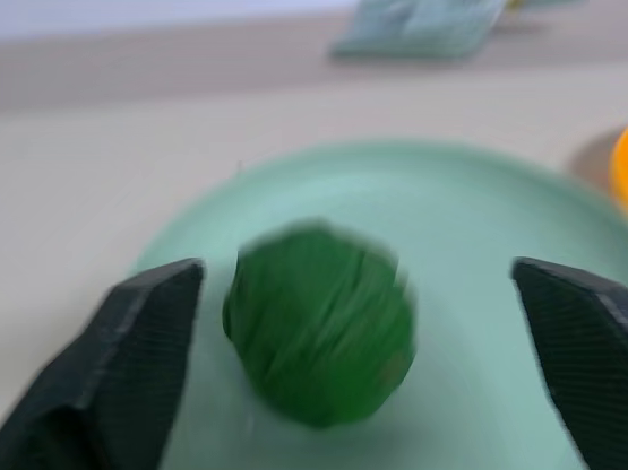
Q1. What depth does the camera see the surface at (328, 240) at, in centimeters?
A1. 13.7 cm.

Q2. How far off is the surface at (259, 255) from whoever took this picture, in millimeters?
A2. 138 mm.

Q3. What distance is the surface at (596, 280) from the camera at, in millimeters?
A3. 78 mm.

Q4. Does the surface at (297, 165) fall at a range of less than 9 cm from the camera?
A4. No.

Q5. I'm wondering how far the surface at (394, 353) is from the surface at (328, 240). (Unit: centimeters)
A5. 3.9 cm.

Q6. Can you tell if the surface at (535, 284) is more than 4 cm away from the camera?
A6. Yes.

